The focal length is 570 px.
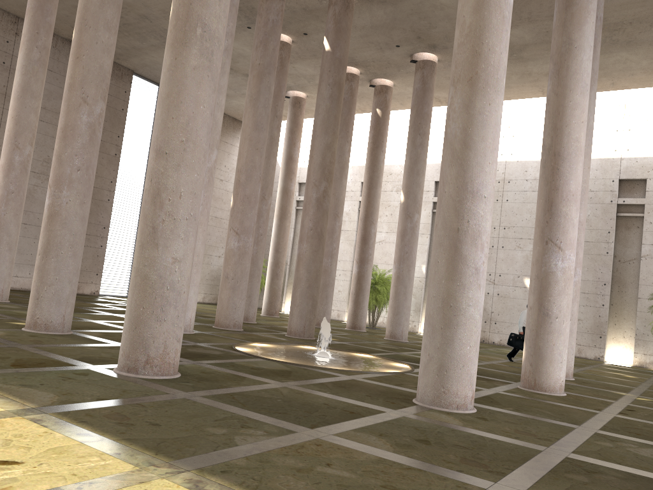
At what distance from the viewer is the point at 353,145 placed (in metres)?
30.3

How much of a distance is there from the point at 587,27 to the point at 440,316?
7.23m

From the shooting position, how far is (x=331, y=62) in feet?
55.0

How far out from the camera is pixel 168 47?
783cm

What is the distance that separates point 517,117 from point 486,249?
1963cm

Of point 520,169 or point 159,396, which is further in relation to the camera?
point 520,169

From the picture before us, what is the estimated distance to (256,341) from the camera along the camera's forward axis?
1386cm

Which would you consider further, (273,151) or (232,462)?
(273,151)

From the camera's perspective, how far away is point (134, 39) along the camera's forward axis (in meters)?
22.7

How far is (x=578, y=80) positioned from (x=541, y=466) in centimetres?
835

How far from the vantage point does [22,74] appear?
53.9 feet

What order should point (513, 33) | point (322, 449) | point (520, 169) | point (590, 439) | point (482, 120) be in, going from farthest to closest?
1. point (520, 169)
2. point (513, 33)
3. point (482, 120)
4. point (590, 439)
5. point (322, 449)

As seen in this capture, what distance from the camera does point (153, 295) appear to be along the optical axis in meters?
7.44

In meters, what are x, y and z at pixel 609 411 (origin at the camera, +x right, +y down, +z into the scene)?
(4.66, 2.75, 9.32)

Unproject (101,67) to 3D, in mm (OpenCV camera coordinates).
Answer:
(-4411, -3463, 11066)

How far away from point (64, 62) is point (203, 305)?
12.7m

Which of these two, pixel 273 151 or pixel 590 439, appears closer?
pixel 590 439

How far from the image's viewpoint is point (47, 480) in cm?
356

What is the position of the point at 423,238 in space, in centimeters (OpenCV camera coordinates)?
(467, -29, 2734)

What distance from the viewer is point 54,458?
156 inches

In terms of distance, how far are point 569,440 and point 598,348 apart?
58.3 ft

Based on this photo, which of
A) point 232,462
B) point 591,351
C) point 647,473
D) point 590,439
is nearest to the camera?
point 232,462

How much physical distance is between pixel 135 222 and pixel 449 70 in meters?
15.9
